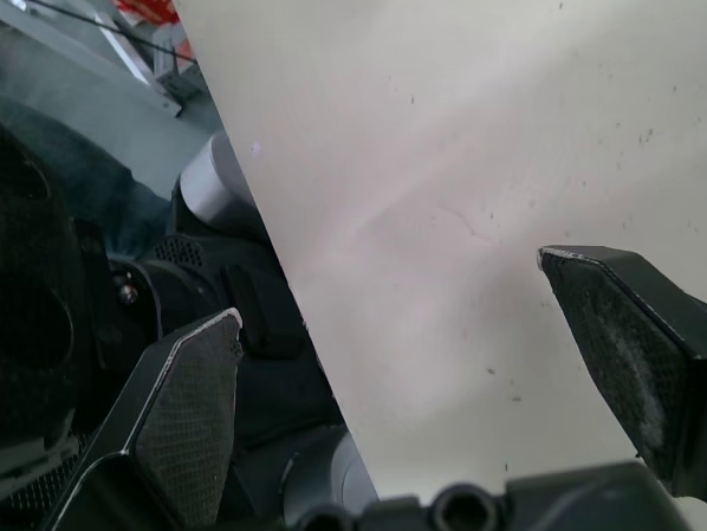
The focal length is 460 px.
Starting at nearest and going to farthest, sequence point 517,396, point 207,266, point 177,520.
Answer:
point 177,520 → point 517,396 → point 207,266

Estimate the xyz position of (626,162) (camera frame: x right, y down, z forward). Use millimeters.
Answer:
(76, -29, 128)

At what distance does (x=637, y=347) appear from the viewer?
71mm

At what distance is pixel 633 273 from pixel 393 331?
89 millimetres

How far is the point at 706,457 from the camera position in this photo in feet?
0.207

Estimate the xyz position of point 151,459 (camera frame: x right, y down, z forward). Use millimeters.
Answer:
(-28, 27, 65)

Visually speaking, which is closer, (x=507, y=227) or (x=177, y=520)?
(x=177, y=520)

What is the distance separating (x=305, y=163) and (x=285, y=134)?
17 mm

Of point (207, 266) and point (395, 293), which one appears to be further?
point (207, 266)

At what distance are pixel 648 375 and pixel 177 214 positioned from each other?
331 millimetres

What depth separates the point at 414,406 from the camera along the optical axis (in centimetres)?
15.0

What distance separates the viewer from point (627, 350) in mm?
74

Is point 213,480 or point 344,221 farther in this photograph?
point 344,221

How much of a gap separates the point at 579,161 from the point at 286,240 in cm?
10.7

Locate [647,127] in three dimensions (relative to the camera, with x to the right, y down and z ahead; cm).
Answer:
(8.1, -3.8, 12.6)

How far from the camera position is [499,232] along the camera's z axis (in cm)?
14.3

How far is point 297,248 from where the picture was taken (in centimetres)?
18.1

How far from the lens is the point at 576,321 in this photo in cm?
9.2

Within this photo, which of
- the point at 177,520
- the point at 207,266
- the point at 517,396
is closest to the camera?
the point at 177,520

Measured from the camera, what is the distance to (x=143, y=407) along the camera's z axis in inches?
2.65

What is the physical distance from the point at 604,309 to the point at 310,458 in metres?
0.234

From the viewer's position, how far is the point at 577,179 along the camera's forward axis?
13.4cm

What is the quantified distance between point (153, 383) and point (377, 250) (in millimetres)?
104
